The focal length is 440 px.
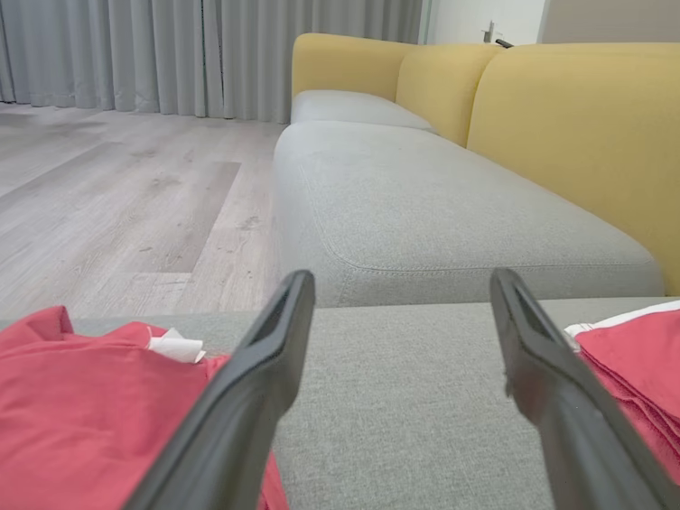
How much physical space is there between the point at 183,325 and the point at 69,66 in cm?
365.1

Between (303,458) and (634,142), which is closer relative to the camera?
(303,458)

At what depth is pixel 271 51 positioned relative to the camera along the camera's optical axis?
10.925ft

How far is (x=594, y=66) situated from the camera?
90.2 cm

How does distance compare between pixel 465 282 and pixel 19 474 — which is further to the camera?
pixel 465 282

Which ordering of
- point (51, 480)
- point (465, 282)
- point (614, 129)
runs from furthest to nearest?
point (614, 129), point (465, 282), point (51, 480)

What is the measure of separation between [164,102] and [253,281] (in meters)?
2.724

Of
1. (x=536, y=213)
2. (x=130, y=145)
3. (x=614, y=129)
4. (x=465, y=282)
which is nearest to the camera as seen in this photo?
(x=465, y=282)

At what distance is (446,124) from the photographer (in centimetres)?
173.7

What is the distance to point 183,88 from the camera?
3.380 metres

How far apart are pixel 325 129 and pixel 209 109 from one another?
99.12 inches

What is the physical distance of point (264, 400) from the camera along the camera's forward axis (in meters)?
0.074

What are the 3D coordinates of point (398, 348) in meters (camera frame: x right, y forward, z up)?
(0.044, 0.323, -0.069)

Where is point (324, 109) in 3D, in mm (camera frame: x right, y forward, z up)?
(-60, 1882, 616)

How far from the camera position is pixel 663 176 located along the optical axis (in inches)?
27.10

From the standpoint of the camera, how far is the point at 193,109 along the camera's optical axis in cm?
344.2

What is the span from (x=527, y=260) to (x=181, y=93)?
336.3 centimetres

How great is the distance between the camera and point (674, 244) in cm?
66.1

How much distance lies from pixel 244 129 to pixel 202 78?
607 mm

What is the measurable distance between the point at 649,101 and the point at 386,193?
0.518 m

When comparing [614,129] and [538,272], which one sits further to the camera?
[614,129]

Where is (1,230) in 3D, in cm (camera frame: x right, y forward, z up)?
(-97.0, 137.7, 7.1)

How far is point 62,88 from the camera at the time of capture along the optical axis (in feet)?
10.817
